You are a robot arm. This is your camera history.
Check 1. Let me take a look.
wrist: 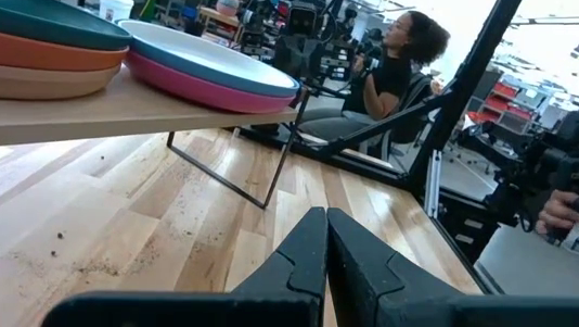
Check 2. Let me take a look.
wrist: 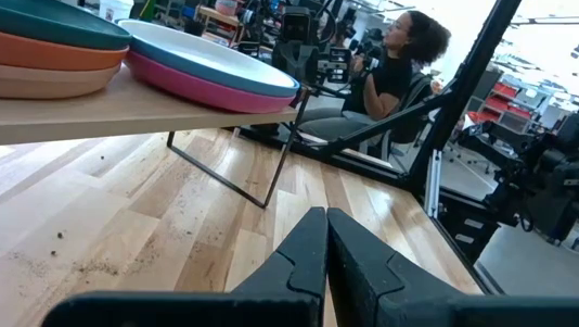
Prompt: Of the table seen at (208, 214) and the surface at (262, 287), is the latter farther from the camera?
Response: No

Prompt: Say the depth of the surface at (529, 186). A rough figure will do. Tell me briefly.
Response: About 79 centimetres.

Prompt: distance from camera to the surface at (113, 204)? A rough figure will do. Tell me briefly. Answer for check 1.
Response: About 39 centimetres from the camera.

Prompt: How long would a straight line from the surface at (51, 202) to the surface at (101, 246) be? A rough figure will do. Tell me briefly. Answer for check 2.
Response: About 8 centimetres, straight-line.

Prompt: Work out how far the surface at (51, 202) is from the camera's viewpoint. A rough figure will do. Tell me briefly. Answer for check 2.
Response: 36 centimetres from the camera.

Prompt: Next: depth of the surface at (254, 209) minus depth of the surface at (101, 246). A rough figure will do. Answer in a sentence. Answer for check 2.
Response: The surface at (254, 209) is 16 centimetres farther back.

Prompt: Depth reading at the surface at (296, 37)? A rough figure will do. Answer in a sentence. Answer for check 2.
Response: The surface at (296, 37) sits about 58 centimetres away.

